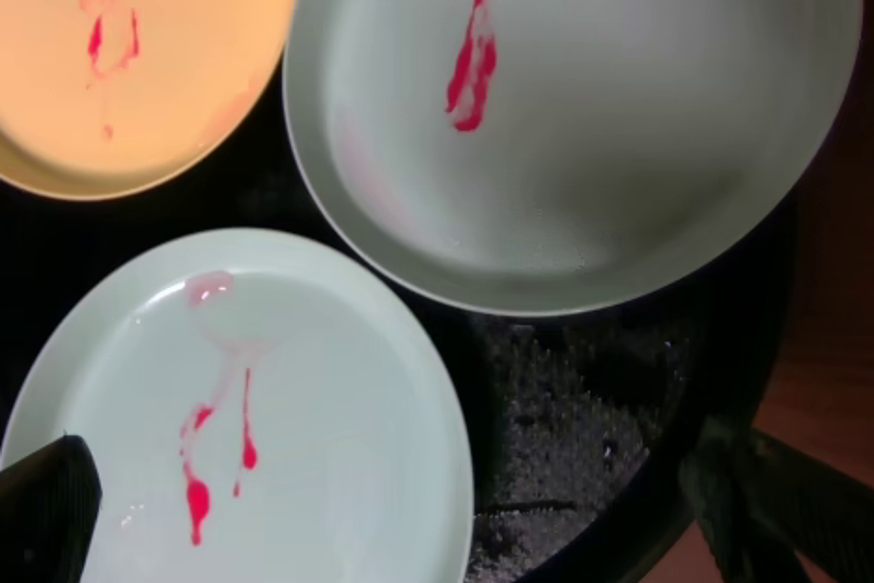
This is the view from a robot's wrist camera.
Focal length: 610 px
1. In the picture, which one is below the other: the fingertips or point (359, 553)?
Point (359, 553).
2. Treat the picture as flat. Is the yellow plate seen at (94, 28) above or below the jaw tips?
Above.
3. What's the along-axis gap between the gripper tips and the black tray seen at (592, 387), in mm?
100 millimeters.
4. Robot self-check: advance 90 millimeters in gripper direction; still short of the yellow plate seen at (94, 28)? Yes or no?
Yes.
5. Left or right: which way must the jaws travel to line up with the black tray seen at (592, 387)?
Right.
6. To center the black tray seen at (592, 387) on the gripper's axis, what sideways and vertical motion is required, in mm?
Right: 74 millimeters / down: 58 millimeters.
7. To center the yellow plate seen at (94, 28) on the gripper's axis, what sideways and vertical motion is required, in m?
Left: 0.125 meters / up: 0.051 meters.
